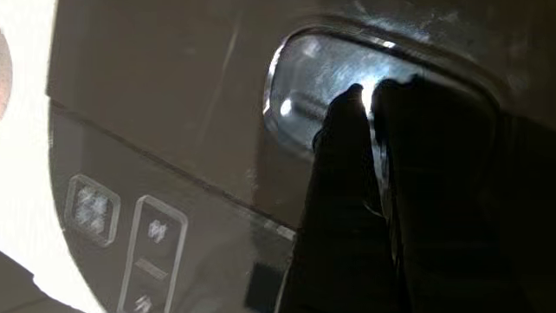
- the spot at pixel (235, 200) range from camera: 17 cm
- the spot at pixel (292, 158) depth from viewpoint: 15 cm
- camera-to-spot at pixel (290, 16) distance: 15 cm
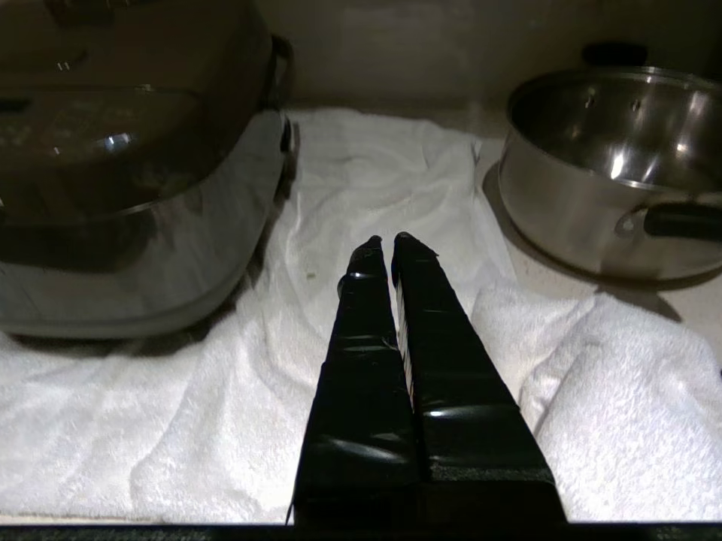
- the spot at pixel (523, 66) range from camera: 63 cm
- the spot at pixel (188, 441) depth from viewpoint: 33 cm
- camera-to-spot at pixel (507, 320) distance: 37 cm
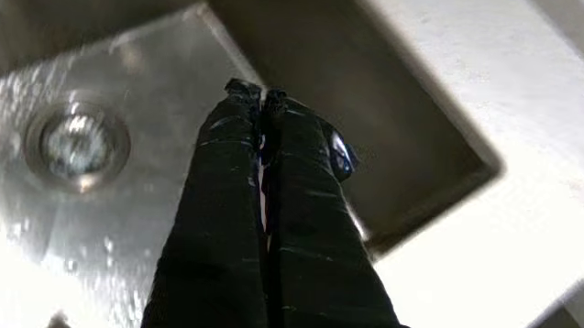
- the spot at pixel (99, 103) range from camera: 67 cm
- the spot at pixel (402, 149) depth from viewpoint: 61 cm
- camera-to-spot at pixel (115, 144) distance: 65 cm
